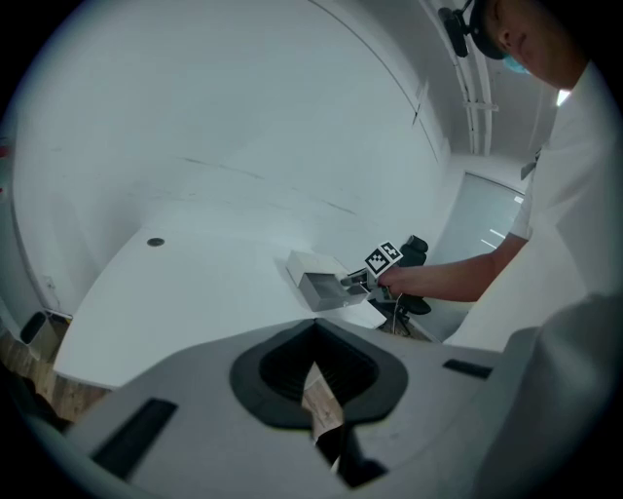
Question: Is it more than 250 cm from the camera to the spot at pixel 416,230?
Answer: no

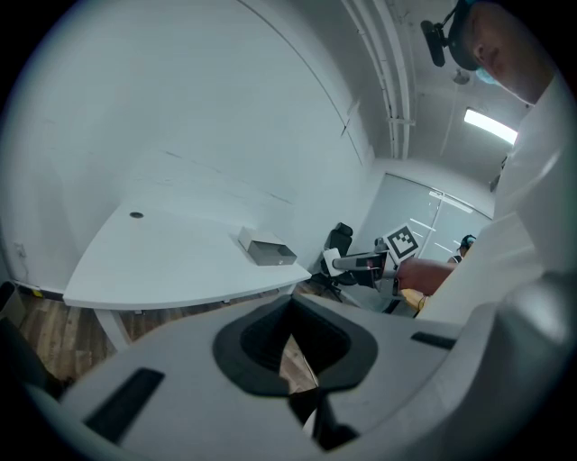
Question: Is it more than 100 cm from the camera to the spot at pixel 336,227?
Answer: yes

